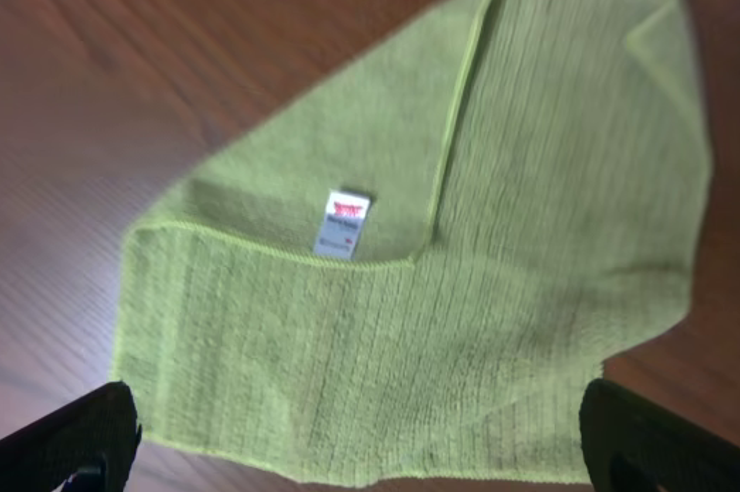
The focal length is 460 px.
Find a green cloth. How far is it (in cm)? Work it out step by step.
Pixel: (394, 364)
Endpoints: (126, 241), (695, 241)
Size in the image = 695 - 126 = 569 px
Actual size ≈ 31.6 cm
Distance = focal length · actual size / size in the image = 460 · 31.6 / 569 = 25.5 cm
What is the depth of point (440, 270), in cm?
25.5
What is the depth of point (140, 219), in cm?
27.0
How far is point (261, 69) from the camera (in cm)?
25.3
